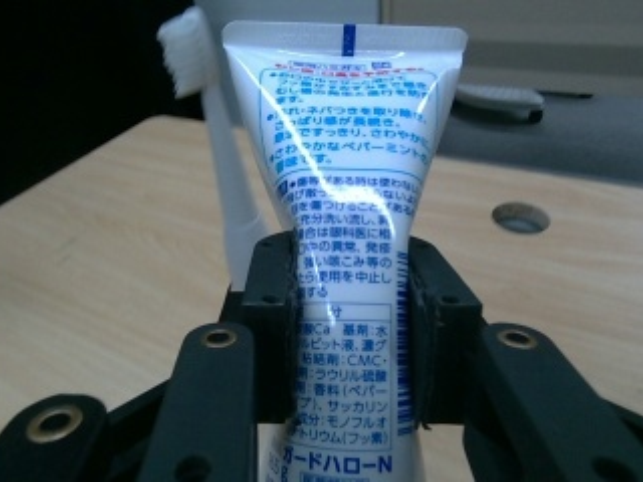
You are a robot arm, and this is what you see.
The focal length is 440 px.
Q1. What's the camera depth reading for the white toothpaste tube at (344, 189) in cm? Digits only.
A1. 9.5

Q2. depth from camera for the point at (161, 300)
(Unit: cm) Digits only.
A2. 36.4

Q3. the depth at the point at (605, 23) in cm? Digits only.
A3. 113.3

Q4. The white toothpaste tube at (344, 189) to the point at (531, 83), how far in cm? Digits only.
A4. 142.4

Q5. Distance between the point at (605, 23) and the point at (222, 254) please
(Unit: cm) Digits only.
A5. 123.0

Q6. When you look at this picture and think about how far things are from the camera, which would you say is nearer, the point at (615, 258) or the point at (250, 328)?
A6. point at (250, 328)

